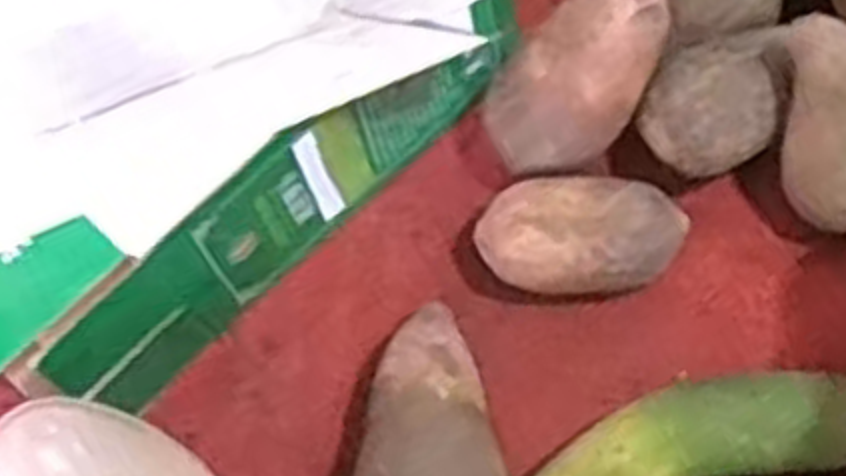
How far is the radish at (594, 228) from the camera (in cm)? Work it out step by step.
Endpoints: (472, 233), (689, 232)
Real size ≈ 12.5 cm
Size in the image = √((689 - 472)² + (233 - 232)²) = 217 px
Focal length ≈ 1300 px
Depth = focal length · real size / size in the image = 1300 · 12.5 / 217 = 74.9 cm
